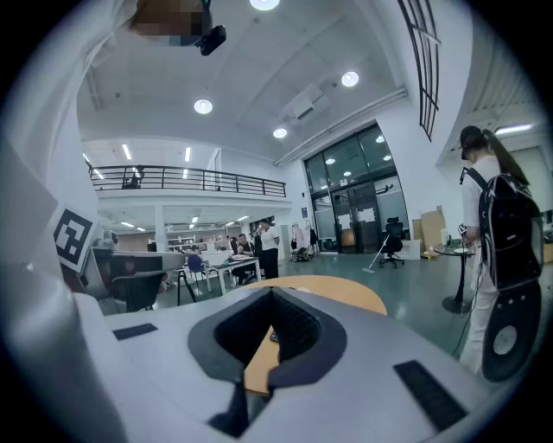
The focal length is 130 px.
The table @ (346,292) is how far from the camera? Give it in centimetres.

Close to 68.8cm.

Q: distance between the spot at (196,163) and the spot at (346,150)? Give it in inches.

I'd say 243.3in.

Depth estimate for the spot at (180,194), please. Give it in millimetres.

Close to 3114mm.

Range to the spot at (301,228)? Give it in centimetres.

Roughly 543.3cm.

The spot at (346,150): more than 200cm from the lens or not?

Yes.

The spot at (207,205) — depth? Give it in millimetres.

About 3672mm from the camera.

